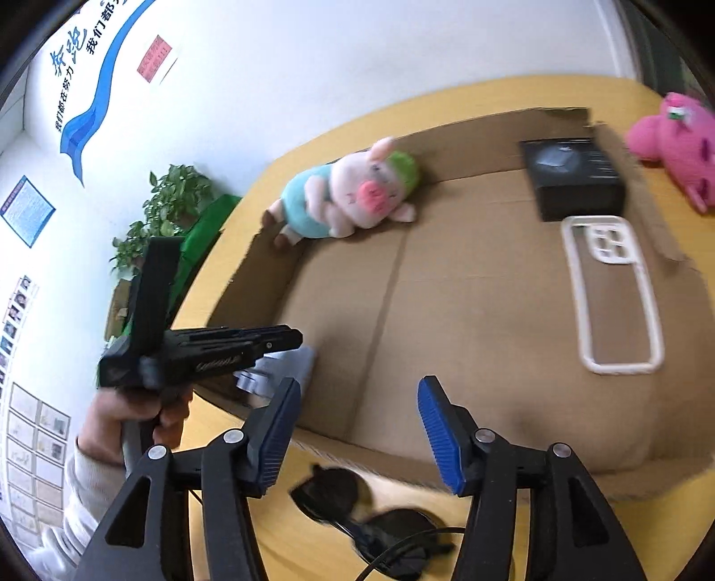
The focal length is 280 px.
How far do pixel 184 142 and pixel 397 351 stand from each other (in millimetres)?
1270

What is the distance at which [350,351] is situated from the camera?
0.264 meters

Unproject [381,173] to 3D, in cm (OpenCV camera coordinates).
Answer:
(2.7, -15.4, 28.3)

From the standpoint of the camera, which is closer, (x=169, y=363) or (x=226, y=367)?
(x=169, y=363)

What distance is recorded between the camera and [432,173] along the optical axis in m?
0.326

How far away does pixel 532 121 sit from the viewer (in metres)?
0.213

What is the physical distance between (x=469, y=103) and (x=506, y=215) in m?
0.419

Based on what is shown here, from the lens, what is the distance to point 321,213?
0.318 meters

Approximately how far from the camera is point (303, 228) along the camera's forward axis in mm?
347

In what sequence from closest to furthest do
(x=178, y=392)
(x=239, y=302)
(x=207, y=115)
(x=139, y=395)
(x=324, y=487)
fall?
(x=139, y=395)
(x=178, y=392)
(x=324, y=487)
(x=239, y=302)
(x=207, y=115)

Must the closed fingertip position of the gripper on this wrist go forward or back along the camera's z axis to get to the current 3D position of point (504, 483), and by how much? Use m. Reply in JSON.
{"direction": "back", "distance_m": 0.075}

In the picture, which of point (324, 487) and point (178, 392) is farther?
point (324, 487)

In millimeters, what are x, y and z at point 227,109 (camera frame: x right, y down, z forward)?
(-477, -730, 720)

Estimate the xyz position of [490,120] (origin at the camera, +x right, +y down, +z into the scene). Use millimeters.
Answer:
(155, -222, 238)

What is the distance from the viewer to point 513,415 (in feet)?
0.525

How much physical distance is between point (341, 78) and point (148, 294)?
2.692 feet

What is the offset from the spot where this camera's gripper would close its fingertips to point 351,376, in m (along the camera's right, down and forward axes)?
(-0.007, 0.025, 0.119)

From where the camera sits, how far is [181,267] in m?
0.967

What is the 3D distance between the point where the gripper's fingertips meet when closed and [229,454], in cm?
7.4

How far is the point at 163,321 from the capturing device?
0.149 meters

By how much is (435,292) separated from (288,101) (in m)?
0.855

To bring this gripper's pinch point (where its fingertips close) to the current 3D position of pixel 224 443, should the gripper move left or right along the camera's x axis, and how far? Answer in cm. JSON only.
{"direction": "left", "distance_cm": 4.3}

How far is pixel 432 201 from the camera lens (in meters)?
0.319

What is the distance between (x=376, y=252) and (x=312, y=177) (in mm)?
123

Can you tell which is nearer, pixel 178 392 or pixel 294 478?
pixel 178 392

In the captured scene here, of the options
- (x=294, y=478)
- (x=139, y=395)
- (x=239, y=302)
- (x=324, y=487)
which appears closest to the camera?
(x=139, y=395)

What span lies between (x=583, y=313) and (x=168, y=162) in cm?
154.7
